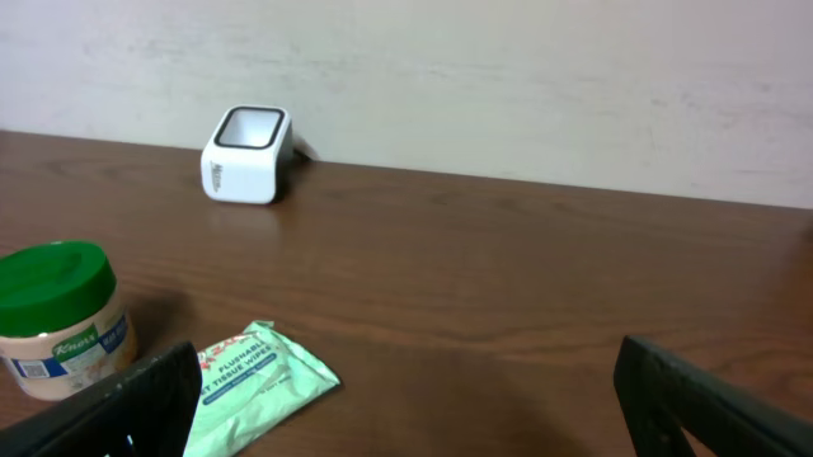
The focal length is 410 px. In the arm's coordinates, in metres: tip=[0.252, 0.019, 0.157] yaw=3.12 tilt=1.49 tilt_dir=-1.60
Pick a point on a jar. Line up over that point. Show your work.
Jar: at (66, 328)
Where the gripper would land: below the picture
Error right in the picture ≈ -0.187 m
Error up in the picture ≈ 0.107 m
Picture right, in the arm's axes = (cos(yaw), sin(yaw)) = (cos(3.12), sin(3.12)) = (-1.000, 0.022)
Picture up, in the arm's axes = (-sin(yaw), cos(yaw)) = (-0.022, -1.000)
Move = error right × picture right + error up × picture up = -0.187 × (-1.000, 0.022) + 0.107 × (-0.022, -1.000) = (0.185, -0.111) m
Target = tip + move = (0.252, 0.019) + (0.185, -0.111) = (0.437, -0.092) m
Length of the move = √(0.185² + (-0.111)²) = 0.216 m
Lined up already (within 0.02 m)? 0.216 ≥ 0.02, so no
